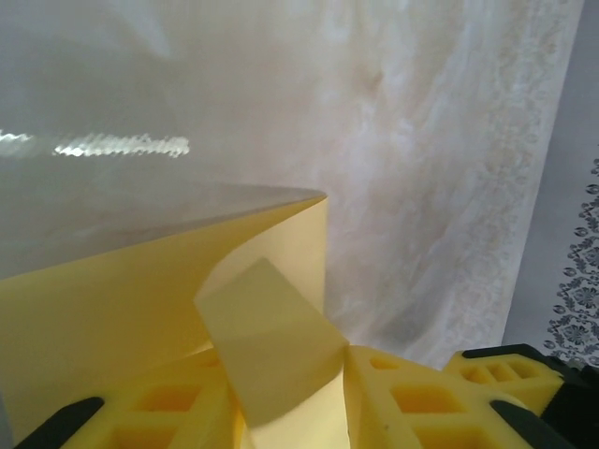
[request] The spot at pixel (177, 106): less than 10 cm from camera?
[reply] Yes.
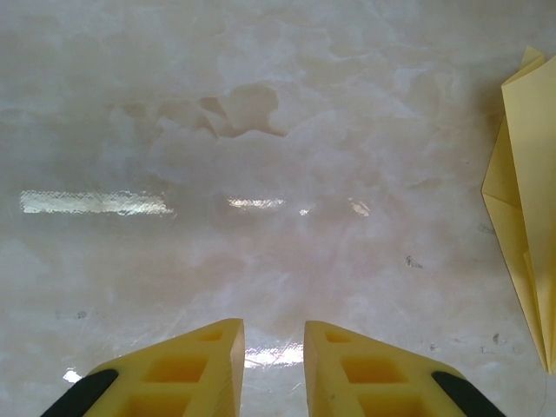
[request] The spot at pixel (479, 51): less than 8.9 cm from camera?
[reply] No.
